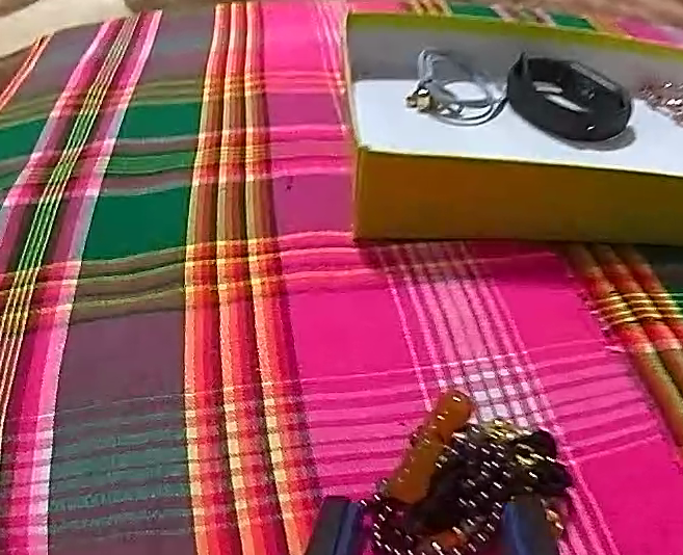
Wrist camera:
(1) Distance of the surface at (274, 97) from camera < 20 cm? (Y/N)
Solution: N
